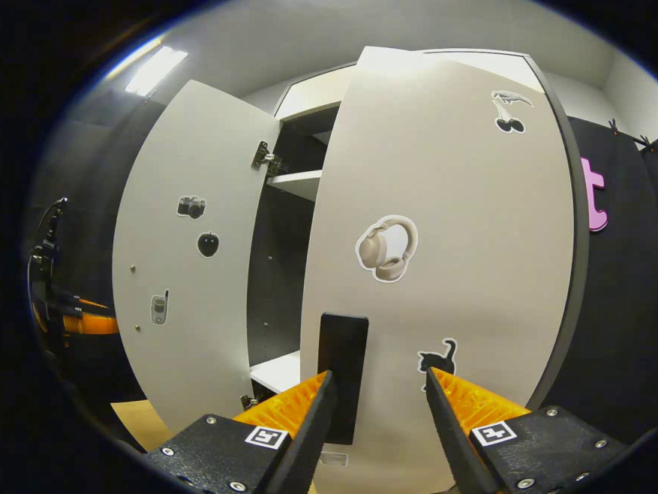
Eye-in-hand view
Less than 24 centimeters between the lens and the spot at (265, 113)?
no
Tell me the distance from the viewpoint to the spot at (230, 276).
approx. 41.5 centimeters
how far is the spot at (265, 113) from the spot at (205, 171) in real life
approx. 19.7 centimeters
